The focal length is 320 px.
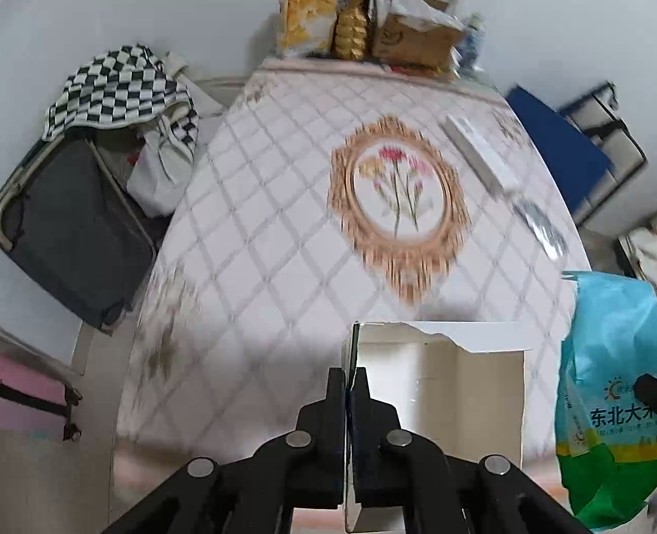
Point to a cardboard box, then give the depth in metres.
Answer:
(416, 41), 0.650 metres

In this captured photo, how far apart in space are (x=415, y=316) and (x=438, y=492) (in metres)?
0.338

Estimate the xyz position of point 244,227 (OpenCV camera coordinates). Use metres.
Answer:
(-0.120, -0.057, 0.435)

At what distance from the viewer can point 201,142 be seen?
0.892 meters

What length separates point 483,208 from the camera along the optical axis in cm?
49.1

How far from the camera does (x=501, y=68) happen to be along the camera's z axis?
0.838 m

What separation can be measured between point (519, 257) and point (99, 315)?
1.329 metres

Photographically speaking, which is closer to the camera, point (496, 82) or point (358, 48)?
point (358, 48)

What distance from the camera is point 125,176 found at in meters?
0.910

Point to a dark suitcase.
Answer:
(70, 233)

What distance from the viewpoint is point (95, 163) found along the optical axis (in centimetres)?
76.7

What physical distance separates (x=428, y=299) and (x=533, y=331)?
17.2 centimetres

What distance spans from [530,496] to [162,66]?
1292 mm

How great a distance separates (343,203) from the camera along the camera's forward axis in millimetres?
469

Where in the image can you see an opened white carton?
(465,397)

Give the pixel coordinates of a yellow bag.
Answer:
(303, 10)

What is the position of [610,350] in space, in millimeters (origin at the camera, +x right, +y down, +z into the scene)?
(224, 61, 169)

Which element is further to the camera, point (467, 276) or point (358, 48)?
point (358, 48)

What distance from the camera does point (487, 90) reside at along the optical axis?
758 mm

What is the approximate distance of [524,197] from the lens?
1.712 ft

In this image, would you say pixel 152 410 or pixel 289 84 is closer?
pixel 152 410

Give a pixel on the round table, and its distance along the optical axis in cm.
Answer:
[265, 233], 43.2 cm
